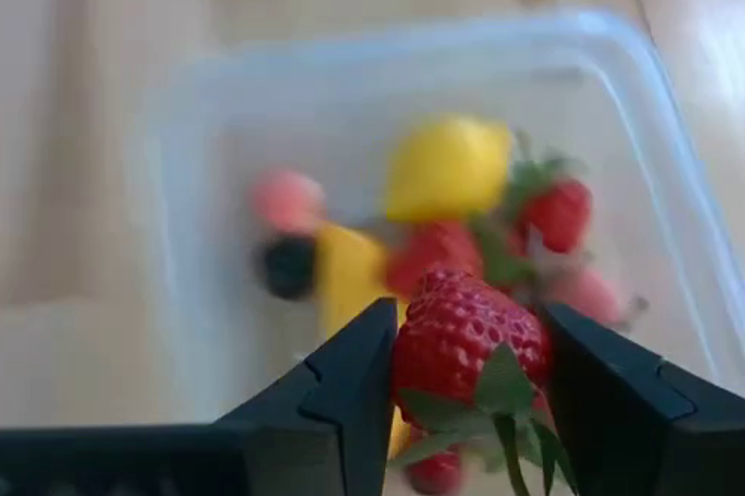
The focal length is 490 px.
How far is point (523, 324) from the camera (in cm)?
9.2
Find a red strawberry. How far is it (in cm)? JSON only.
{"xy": [439, 246], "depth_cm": 17.4}
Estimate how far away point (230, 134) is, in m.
0.211
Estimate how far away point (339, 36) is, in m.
0.231
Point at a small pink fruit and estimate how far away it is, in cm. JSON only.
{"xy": [290, 194], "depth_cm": 19.5}
